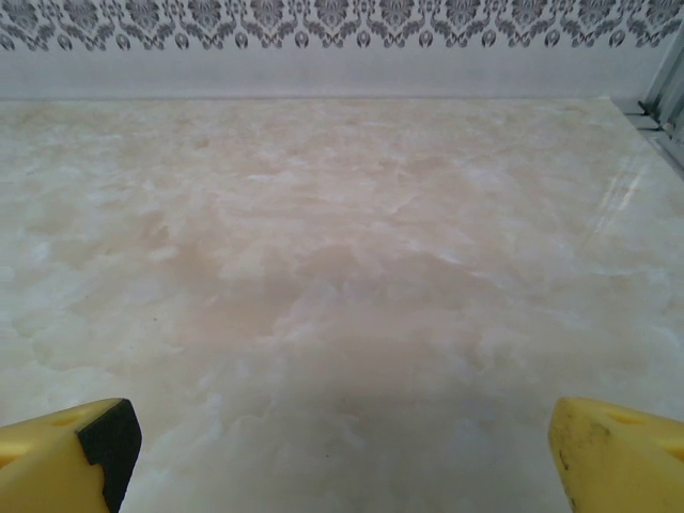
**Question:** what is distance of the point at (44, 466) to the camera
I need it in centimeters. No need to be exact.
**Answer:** Maybe 7 cm.

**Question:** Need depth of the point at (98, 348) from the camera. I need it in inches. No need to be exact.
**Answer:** Depth: 8 in.

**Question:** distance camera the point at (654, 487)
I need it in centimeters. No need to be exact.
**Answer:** It's roughly 6 cm from the lens.

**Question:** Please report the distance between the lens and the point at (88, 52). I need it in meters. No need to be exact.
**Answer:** 0.42 m from the camera.

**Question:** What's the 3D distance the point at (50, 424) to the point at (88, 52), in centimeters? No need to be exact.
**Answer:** I get 47 cm.

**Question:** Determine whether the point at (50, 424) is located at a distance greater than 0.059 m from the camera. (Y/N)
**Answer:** Y.

